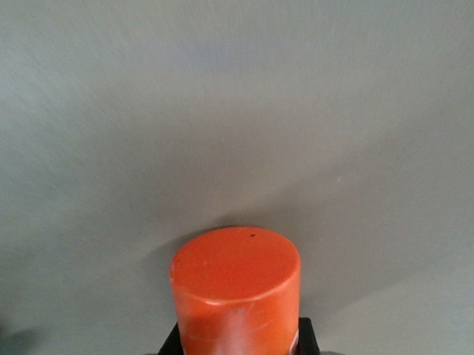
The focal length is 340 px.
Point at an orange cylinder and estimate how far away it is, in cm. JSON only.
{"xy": [234, 276], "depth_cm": 10.9}
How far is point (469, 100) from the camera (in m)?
0.136
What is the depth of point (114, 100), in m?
0.116
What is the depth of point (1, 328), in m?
0.149
